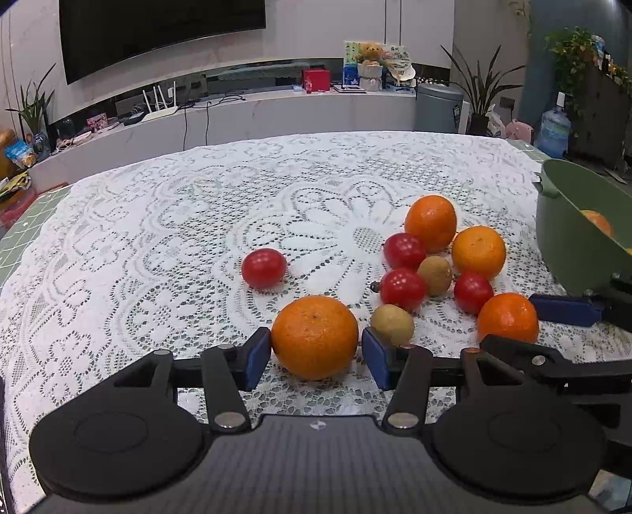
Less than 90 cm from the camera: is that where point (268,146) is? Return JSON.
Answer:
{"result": true}
